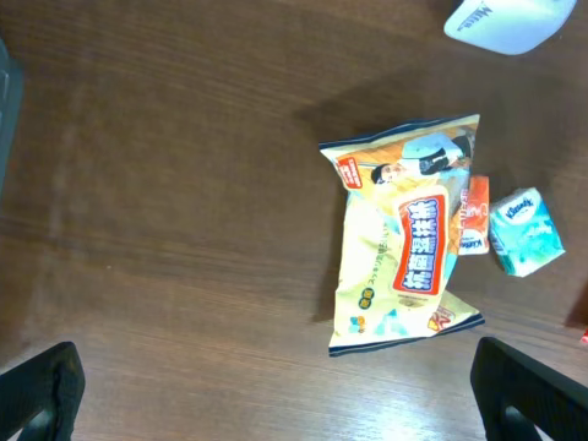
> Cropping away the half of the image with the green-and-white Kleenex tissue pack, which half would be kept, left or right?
left
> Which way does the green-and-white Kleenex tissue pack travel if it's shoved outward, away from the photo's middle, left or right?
right
